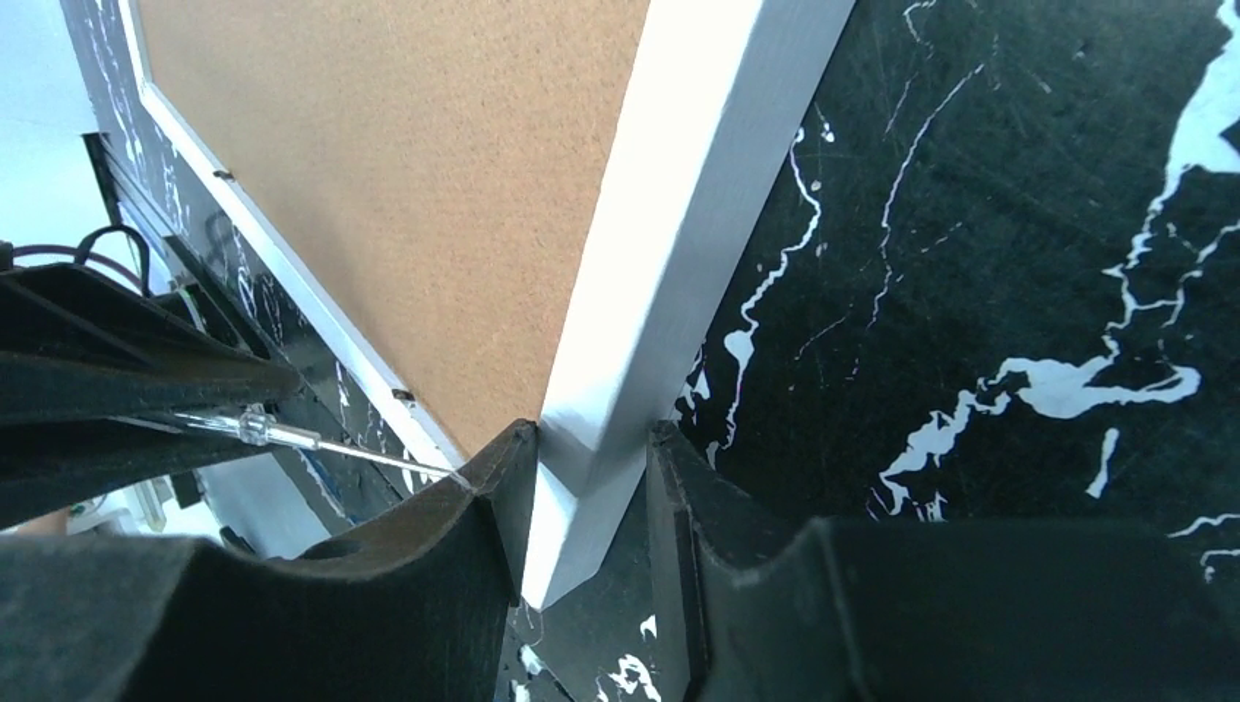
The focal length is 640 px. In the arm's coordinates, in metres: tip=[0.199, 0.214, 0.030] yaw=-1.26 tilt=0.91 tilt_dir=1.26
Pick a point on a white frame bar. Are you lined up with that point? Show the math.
White frame bar: at (734, 54)
Where the gripper would land if lowered straight down: (587, 432)
Offset right in the image ≈ 0.039 m
Offset up in the image ≈ 0.079 m
Image right, in the arm's axes = (cos(yaw), sin(yaw)) = (cos(-1.26), sin(-1.26)) = (0.306, -0.952)
Image up, in the arm's axes = (-sin(yaw), cos(yaw)) = (0.952, 0.306)
Move = offset right × image right + offset up × image up = 0.039 × (0.306, -0.952) + 0.079 × (0.952, 0.306) = (0.087, -0.013) m
Target = tip + move = (0.199, 0.214) + (0.087, -0.013) = (0.286, 0.201) m
Length of the move = √(0.087² + (-0.013)²) = 0.088 m
Lined up (within 0.02 m)? 0.088 ≥ 0.02, so no
